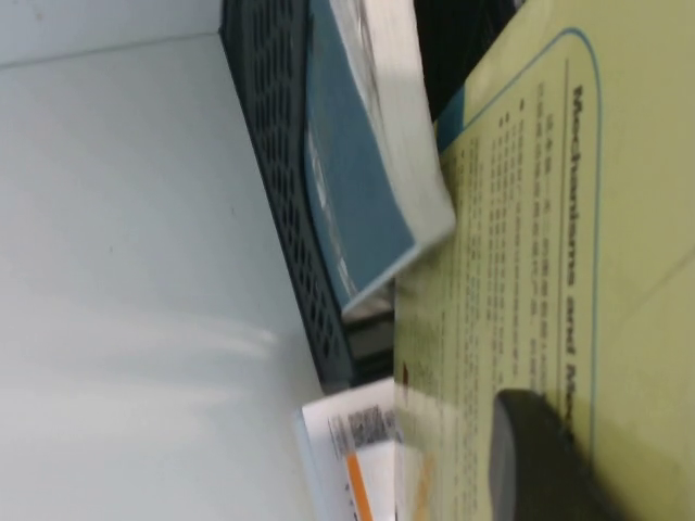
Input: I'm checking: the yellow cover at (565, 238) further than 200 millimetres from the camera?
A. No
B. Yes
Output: A
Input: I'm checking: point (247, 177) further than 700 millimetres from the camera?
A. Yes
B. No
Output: B
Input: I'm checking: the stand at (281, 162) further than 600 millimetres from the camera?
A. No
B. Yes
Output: A
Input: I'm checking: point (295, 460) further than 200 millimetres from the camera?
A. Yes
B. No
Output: A
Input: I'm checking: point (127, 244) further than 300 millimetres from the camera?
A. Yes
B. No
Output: A
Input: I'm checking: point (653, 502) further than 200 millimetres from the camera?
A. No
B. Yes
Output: A
